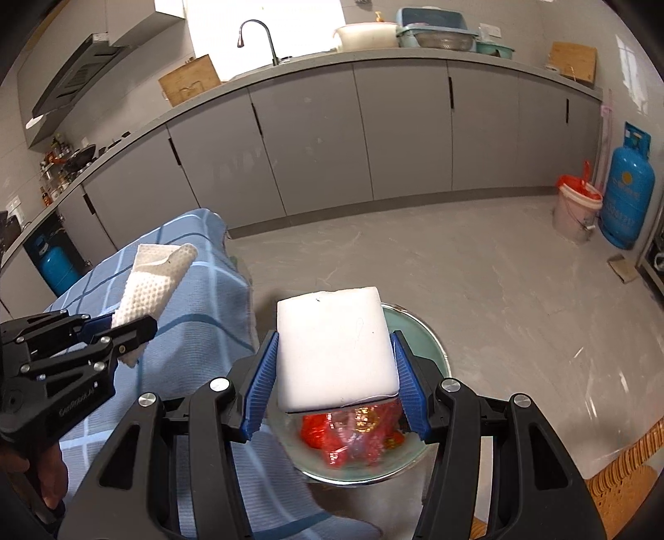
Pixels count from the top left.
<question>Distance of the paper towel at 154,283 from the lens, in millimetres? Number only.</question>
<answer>152</answer>
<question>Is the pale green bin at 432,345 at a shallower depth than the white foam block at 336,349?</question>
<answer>No</answer>
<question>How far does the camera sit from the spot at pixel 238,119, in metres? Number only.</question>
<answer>0.89</answer>
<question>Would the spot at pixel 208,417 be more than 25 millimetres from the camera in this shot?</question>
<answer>Yes</answer>
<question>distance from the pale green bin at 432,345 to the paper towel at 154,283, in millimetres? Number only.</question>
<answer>278</answer>
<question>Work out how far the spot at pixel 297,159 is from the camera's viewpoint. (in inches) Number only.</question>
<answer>41</answer>
